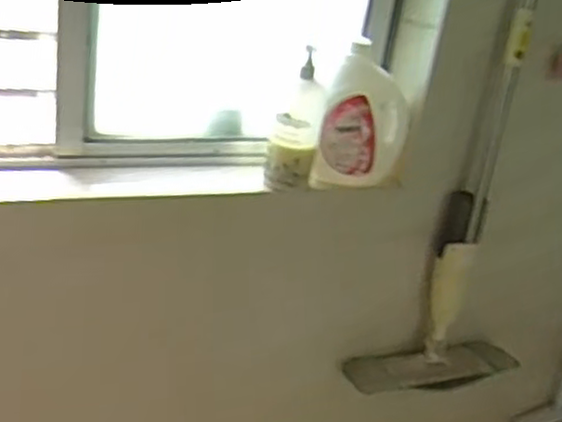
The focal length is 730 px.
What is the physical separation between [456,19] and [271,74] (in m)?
0.394

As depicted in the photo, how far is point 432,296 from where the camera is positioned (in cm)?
156.8

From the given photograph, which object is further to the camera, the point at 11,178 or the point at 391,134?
the point at 391,134

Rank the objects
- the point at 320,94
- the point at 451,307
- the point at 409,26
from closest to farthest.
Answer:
the point at 320,94
the point at 409,26
the point at 451,307

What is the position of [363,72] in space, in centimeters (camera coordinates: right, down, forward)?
(14.9, -24.9, 132.3)

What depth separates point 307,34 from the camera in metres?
1.291

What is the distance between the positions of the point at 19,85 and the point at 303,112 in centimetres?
54.2

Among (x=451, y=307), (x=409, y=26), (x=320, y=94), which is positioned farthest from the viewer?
(x=451, y=307)

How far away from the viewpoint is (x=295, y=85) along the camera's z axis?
1.320 metres

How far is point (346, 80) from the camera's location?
1.337 metres

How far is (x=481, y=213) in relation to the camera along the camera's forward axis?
1.460 m

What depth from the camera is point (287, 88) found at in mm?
1334

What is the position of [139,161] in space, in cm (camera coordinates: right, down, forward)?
(-26.6, -9.4, 136.4)

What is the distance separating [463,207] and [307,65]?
465 millimetres

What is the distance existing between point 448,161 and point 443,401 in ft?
2.353

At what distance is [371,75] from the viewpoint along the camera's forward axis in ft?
4.337

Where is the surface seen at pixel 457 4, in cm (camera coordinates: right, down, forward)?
(34.4, -40.3, 144.2)

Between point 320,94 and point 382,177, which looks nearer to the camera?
point 320,94

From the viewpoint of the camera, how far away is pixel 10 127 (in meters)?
1.357

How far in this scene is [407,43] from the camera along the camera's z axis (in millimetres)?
1400

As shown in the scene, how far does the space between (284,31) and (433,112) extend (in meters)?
0.396

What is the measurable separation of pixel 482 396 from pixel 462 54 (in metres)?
0.909

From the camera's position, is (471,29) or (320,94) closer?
(320,94)
